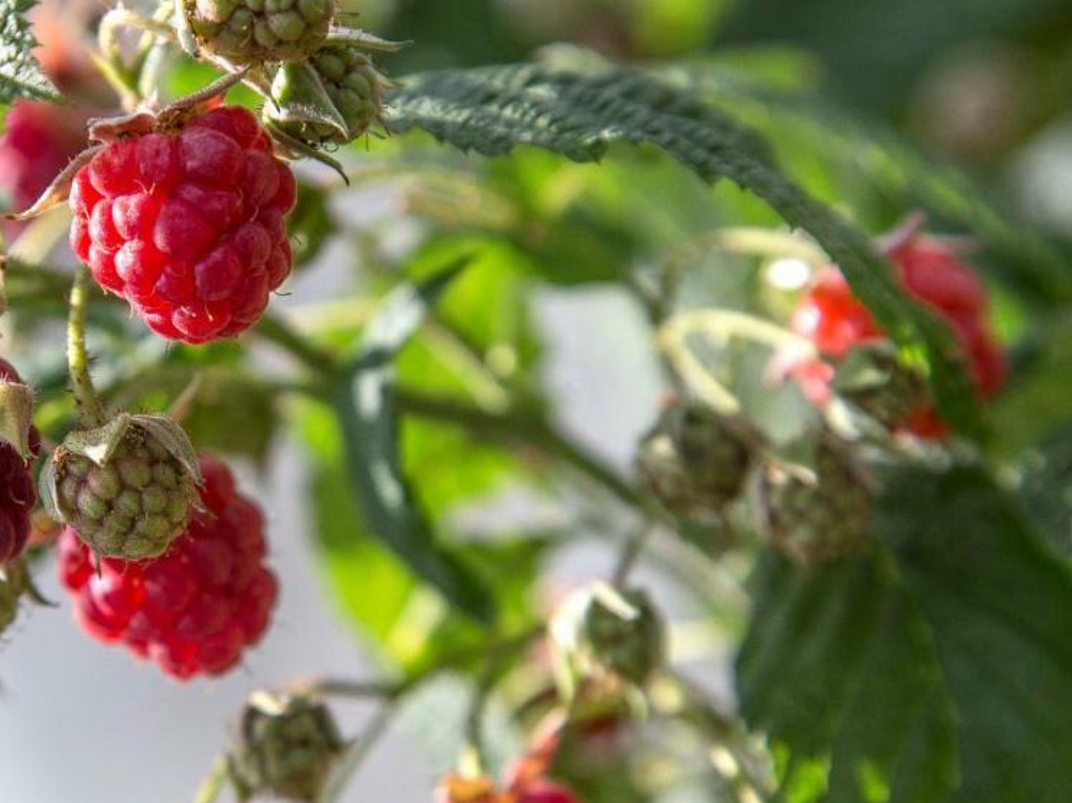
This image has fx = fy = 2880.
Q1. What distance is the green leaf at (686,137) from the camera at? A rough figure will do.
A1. 9 inches

